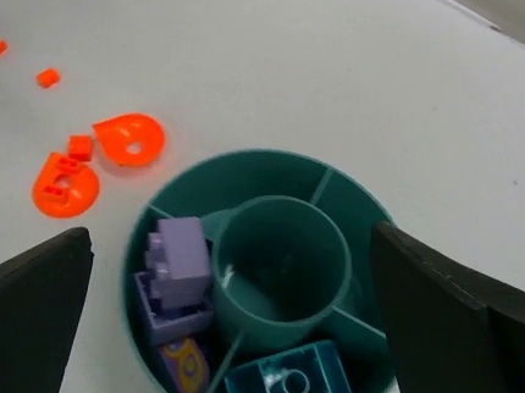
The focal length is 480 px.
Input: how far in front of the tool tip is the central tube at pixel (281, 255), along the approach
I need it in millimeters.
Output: Looks like 61 mm.
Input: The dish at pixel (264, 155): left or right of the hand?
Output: I'd say right.
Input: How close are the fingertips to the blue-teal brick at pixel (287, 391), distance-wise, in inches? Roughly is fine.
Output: The fingertips are 4 in from the blue-teal brick at pixel (287, 391).
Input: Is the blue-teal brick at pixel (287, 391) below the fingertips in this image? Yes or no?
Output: Yes.
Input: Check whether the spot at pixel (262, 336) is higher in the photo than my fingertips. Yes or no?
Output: No.
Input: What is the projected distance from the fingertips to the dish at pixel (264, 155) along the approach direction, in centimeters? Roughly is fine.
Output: 11 cm from the fingertips.
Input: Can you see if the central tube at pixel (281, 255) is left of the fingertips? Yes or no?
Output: No.
